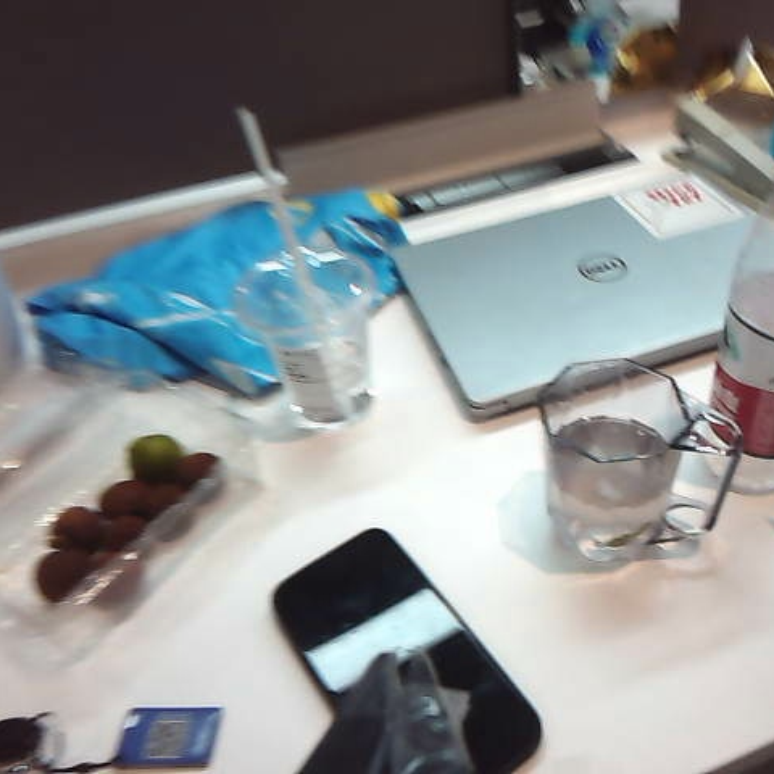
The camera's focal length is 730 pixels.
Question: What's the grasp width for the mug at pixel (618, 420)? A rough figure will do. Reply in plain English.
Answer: 10 centimetres, roughly.

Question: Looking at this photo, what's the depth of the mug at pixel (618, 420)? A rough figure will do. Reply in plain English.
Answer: It's about 43 centimetres away.

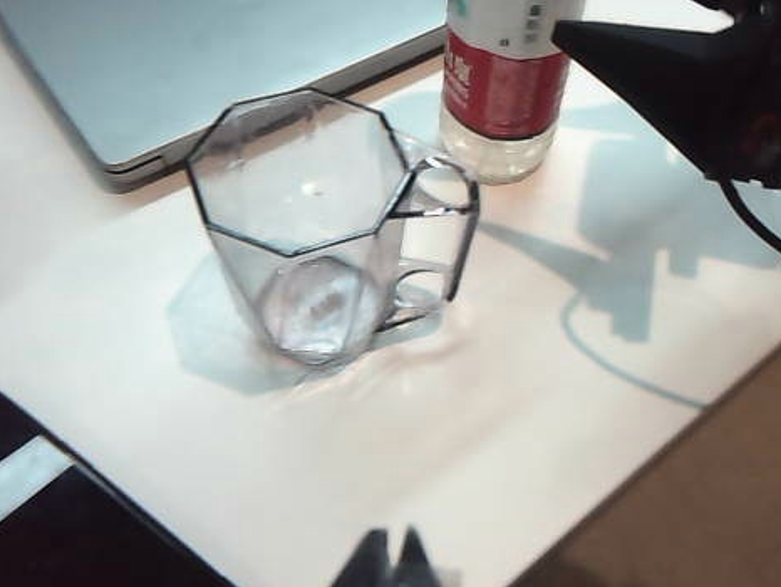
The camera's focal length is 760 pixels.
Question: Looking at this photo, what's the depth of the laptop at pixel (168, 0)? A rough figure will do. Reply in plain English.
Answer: It's about 45 centimetres away.

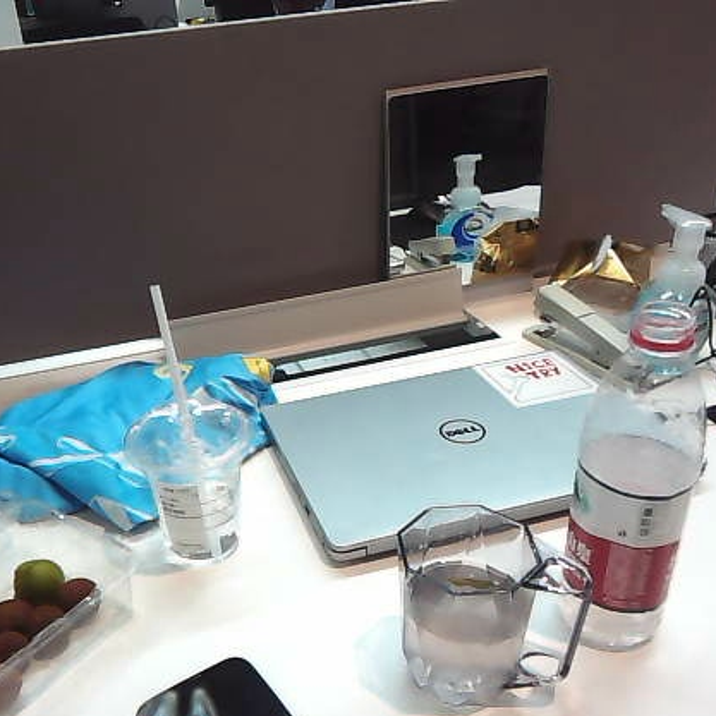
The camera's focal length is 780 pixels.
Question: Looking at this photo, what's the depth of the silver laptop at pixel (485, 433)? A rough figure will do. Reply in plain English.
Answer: It's about 70 centimetres away.

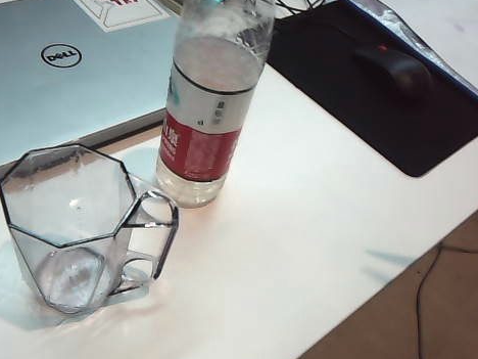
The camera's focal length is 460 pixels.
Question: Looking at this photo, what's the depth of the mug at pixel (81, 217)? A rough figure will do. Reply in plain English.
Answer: It's about 33 centimetres away.

